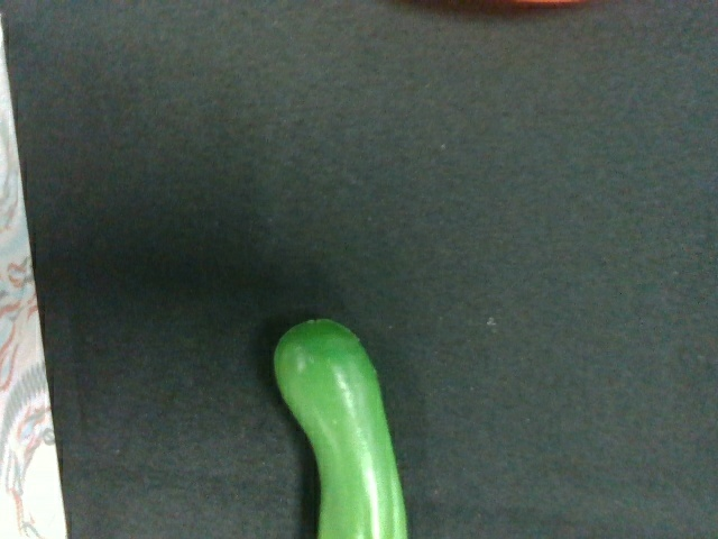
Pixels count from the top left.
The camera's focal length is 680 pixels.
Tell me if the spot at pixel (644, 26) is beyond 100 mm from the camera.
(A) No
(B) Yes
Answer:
(B) Yes
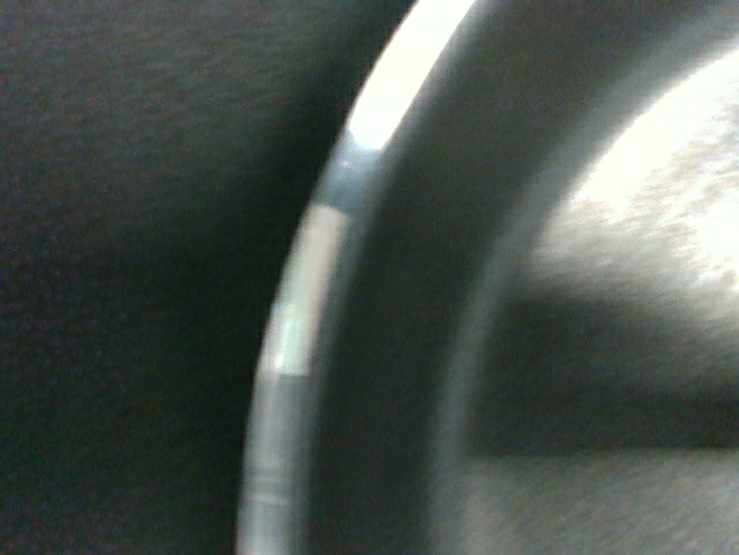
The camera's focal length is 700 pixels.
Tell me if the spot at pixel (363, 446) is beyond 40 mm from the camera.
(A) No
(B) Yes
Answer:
(B) Yes
